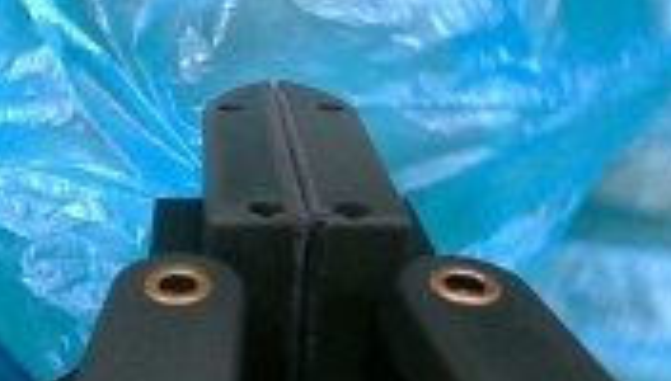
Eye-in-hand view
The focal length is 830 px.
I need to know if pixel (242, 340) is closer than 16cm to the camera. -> yes
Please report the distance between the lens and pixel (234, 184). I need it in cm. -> Looks like 8.5cm.
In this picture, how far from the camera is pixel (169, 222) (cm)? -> The depth is 8.9cm.
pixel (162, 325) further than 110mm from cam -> no
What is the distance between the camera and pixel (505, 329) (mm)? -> 69mm, roughly.
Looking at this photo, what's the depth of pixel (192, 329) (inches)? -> I'd estimate 2.6in.
